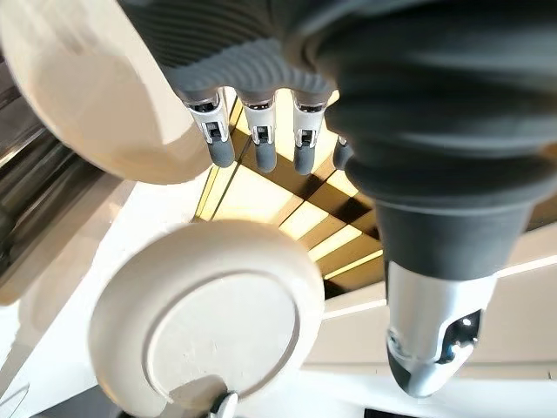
Less than 100 mm between the lens and the spot at pixel (418, 281)? Reply YES or NO.
=> YES.
How far from the camera would you say the spot at pixel (429, 323) is in millimetres?
=> About 76 mm.
Is the spot at pixel (211, 93) nearer to the point the photo was taken from than the spot at pixel (391, 290)? Reply YES or NO.
=> NO.
Estimate the real-world distance between the spot at pixel (147, 385) and the spot at pixel (394, 43). (Unit: millimetres)
=> About 257 mm.
